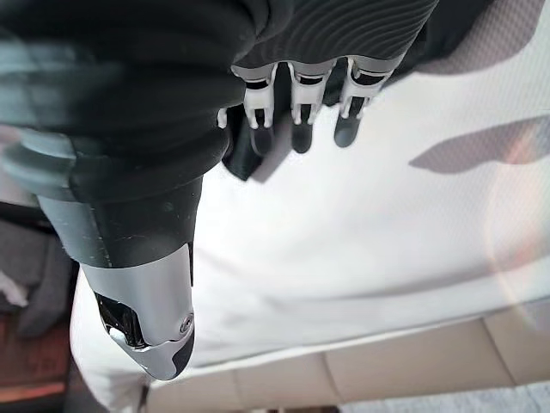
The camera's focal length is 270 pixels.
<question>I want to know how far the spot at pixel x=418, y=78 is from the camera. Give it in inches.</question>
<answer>8.6 inches.</answer>
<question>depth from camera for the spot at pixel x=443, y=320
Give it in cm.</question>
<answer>32.9 centimeters.</answer>
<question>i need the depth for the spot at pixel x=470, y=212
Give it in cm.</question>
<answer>22.6 centimeters.</answer>
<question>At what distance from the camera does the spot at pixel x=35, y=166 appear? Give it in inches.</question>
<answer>2.0 inches.</answer>
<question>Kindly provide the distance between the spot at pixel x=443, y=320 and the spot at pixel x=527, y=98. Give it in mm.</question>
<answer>253 millimeters.</answer>
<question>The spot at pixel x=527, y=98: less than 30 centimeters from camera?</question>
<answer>Yes.</answer>
